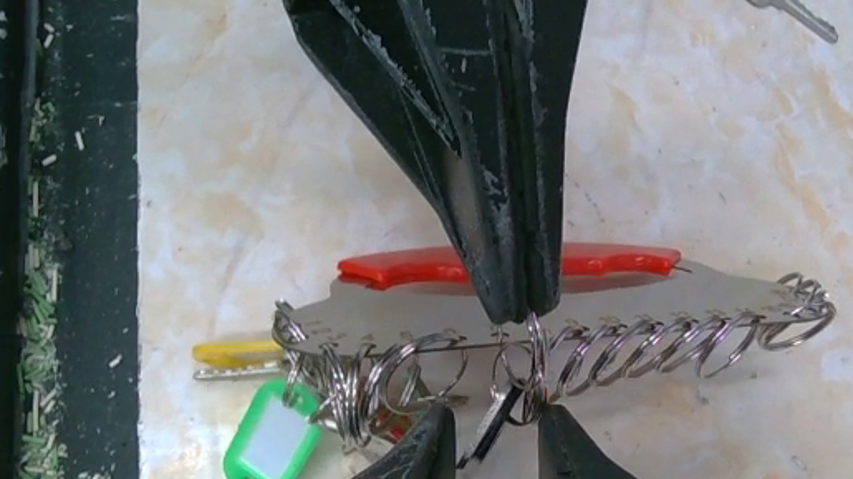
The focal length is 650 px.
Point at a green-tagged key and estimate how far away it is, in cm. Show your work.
Pixel: (275, 440)
Opposite edges: (241, 424), (306, 457)
Span in pixels = √((306 - 241)² + (457 - 424)²) = 73 px
Actual span ≈ 2.1 cm
Depth = focal length × actual span / span in pixels = 650 × 2.1 / 73 = 18.7 cm
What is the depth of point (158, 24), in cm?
23.2
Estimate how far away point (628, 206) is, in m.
0.246
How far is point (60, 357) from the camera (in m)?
0.215
